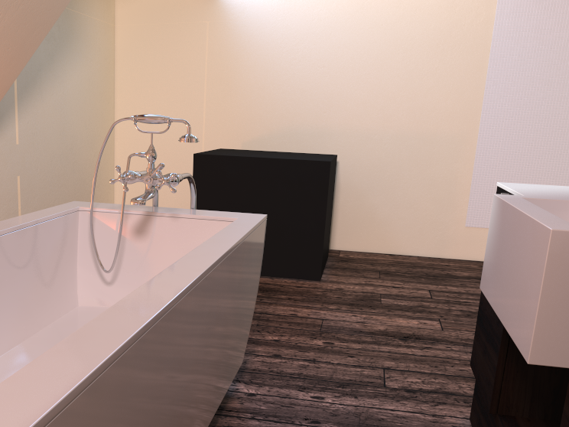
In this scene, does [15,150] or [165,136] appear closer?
[15,150]

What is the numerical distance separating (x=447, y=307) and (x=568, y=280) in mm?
2688

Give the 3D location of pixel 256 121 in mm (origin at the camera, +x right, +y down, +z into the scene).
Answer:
(-222, -717, 5370)

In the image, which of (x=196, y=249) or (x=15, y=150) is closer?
(x=196, y=249)

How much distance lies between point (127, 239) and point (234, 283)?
0.67m

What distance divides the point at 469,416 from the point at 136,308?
5.19 feet

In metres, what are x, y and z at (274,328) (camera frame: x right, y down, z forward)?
(-0.05, 0.57, 3.32)

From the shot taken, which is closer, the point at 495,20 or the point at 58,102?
the point at 58,102

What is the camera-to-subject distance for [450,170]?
5.24m

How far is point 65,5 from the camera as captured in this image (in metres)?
2.96

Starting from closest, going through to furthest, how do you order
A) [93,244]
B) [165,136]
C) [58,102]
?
1. [93,244]
2. [58,102]
3. [165,136]

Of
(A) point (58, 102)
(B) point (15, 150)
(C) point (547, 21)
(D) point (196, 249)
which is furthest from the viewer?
(C) point (547, 21)

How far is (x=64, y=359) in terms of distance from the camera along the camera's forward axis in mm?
1003

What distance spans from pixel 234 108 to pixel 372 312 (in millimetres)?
2325

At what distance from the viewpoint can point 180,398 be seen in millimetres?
1535

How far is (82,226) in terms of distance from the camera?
2572 millimetres

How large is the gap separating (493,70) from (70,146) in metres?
3.08

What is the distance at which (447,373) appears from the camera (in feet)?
9.43

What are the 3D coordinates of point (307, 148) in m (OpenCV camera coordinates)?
(0.17, -0.50, 5.35)

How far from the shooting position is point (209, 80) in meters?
5.37

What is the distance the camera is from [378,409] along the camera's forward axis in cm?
246

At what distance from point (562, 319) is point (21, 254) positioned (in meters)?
1.60

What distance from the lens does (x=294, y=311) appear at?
365cm
